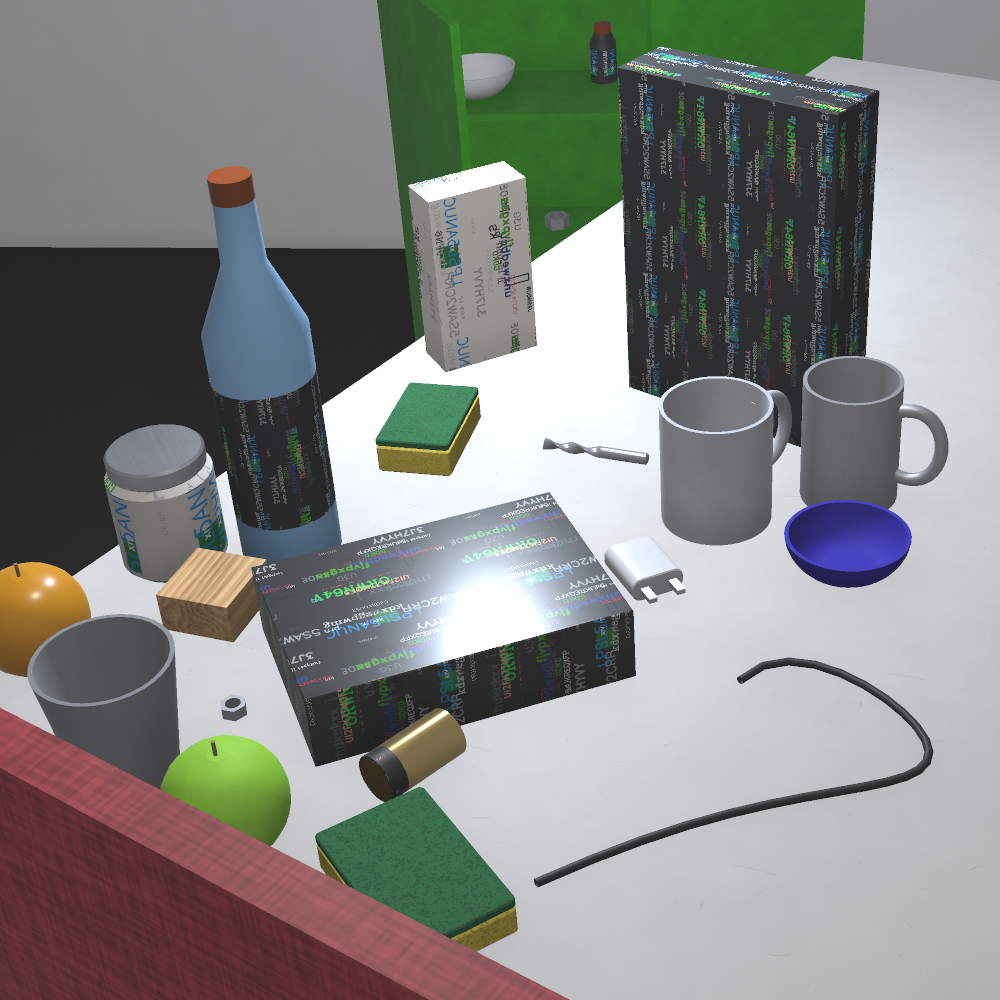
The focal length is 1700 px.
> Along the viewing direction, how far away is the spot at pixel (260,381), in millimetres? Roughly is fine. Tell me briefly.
I'd estimate 1172 mm.
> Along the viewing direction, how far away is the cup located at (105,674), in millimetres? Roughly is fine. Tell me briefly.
I'd estimate 1084 mm.
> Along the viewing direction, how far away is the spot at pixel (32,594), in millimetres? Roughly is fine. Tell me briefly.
I'd estimate 1143 mm.
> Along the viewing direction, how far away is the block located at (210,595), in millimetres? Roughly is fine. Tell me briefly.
I'd estimate 1194 mm.
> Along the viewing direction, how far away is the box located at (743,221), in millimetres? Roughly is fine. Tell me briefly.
I'd estimate 1289 mm.
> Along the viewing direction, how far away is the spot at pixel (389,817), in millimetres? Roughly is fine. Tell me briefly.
I'd estimate 1001 mm.
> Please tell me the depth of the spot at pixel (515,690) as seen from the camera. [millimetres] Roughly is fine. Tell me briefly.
Maybe 1105 mm.
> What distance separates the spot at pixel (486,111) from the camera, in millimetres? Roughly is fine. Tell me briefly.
Looks like 2859 mm.
